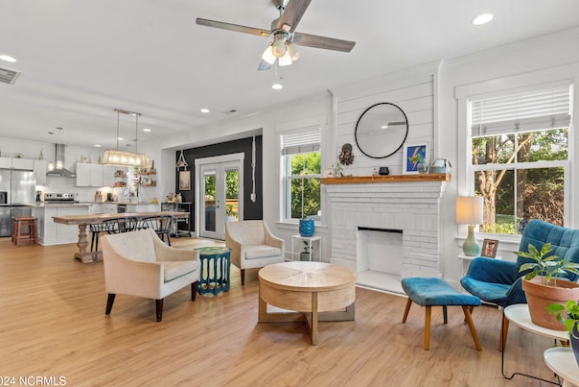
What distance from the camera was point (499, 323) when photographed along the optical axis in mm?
2849

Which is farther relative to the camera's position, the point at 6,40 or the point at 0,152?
the point at 0,152

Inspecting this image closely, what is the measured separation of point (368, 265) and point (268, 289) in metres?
2.38

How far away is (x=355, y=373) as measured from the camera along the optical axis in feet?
6.74

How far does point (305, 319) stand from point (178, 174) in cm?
693

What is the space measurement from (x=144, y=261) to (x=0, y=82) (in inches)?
145

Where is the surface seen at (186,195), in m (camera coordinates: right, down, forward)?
(-2.86, 0.05, 8.47)

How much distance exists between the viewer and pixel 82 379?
1.95 meters

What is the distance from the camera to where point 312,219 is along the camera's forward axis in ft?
16.8

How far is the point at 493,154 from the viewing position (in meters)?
3.52

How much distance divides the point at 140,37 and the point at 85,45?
0.68 metres

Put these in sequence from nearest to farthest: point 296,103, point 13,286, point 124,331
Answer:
point 124,331 → point 13,286 → point 296,103

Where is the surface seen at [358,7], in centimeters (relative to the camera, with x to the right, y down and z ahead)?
(59, -158, 260)

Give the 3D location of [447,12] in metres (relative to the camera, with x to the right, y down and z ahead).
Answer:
(1.39, -1.59, 2.71)

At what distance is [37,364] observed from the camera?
83.0 inches

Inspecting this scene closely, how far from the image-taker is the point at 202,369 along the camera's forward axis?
6.81 feet

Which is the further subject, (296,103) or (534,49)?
(296,103)

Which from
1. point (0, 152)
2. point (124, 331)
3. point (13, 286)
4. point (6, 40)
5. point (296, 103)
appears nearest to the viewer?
point (124, 331)

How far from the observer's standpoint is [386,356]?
7.42ft

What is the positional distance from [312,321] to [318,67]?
9.78 feet

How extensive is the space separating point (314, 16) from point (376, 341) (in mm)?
2841

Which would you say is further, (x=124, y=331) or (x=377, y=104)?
(x=377, y=104)

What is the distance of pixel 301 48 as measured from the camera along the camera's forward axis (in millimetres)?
3389
